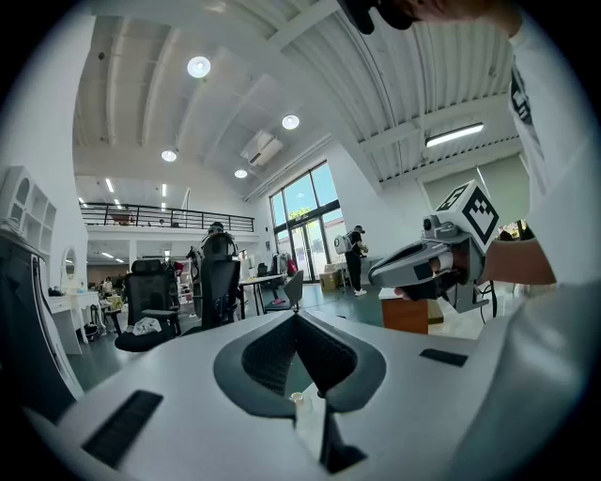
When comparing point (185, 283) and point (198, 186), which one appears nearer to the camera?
point (185, 283)

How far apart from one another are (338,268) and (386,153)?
3005 millimetres

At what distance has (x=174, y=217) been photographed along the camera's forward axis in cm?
410.6

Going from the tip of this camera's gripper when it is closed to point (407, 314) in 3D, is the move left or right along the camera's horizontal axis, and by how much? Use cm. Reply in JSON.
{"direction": "right", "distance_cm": 86.4}

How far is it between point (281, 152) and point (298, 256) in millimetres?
4063

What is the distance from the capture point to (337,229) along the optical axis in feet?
14.46

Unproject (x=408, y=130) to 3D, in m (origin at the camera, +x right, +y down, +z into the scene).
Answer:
(1.547, -1.573, 1.380)

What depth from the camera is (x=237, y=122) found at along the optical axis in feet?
11.33

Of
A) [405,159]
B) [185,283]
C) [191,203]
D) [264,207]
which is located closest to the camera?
[405,159]

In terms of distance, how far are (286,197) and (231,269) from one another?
5.13m

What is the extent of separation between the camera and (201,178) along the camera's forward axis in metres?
4.80

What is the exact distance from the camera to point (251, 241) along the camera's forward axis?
6053 mm

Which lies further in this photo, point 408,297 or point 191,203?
point 191,203

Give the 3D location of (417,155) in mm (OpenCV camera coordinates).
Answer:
(2492, -1801, 2163)

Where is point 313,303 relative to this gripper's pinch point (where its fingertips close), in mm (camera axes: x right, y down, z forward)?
(296, 1223, 2622)

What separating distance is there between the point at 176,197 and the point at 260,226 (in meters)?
3.81

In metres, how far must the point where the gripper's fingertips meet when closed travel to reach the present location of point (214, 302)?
0.82

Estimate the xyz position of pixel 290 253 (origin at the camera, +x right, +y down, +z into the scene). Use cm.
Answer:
(-29.8, 46.3, 549.6)

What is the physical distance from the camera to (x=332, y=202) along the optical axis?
440.8 centimetres

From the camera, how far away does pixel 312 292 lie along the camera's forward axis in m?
3.72

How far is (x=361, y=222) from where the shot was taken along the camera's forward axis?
11.809 ft

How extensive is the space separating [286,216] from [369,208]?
3197 millimetres

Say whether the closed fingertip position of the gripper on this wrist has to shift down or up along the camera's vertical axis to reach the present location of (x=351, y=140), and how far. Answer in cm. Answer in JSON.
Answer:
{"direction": "up", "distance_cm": 143.5}

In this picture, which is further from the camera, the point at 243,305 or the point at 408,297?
the point at 243,305

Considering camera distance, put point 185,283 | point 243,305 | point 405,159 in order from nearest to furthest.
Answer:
point 243,305 < point 405,159 < point 185,283

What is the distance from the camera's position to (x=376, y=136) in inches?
66.01

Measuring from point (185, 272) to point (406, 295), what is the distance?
5.64m
